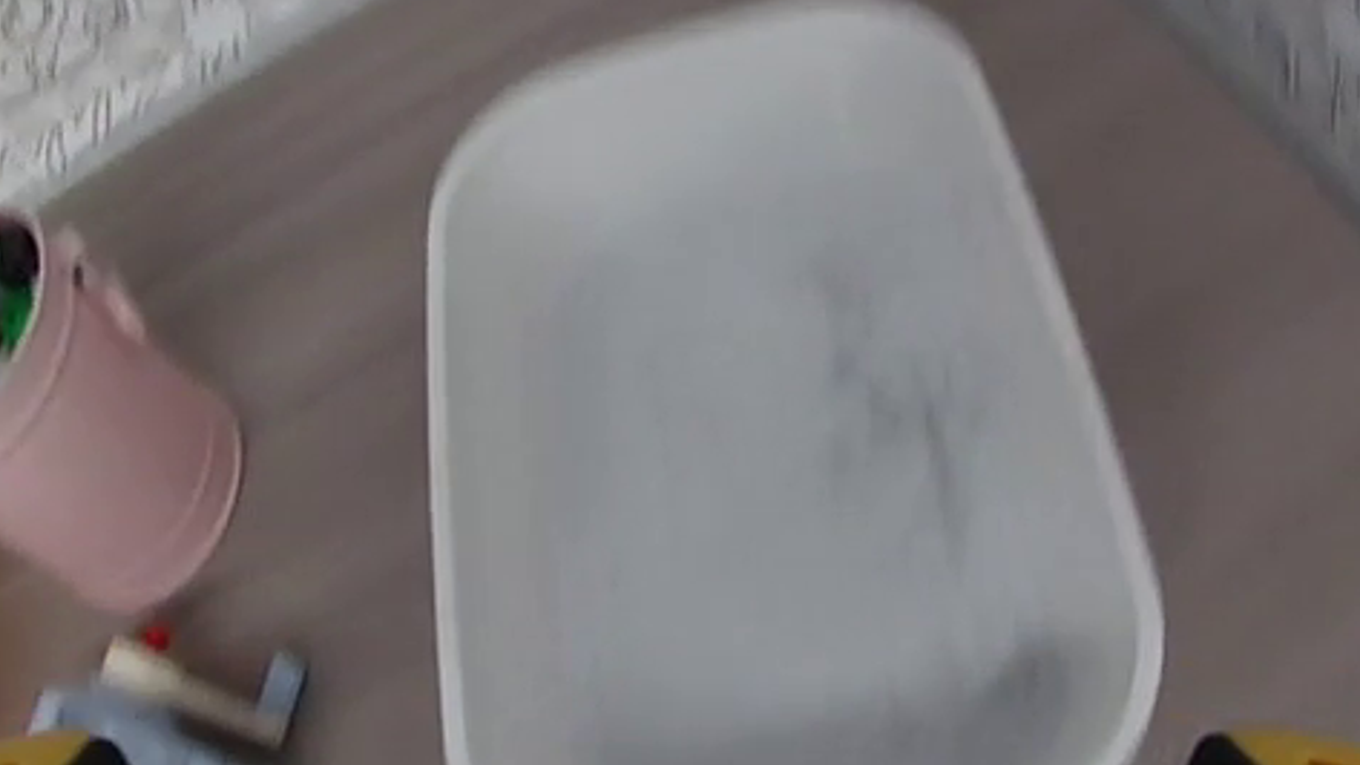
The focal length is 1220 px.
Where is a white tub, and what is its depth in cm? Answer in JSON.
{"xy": [795, 573], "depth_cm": 32.2}
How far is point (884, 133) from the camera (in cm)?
38.2
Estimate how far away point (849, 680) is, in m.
0.300
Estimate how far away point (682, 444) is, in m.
0.354
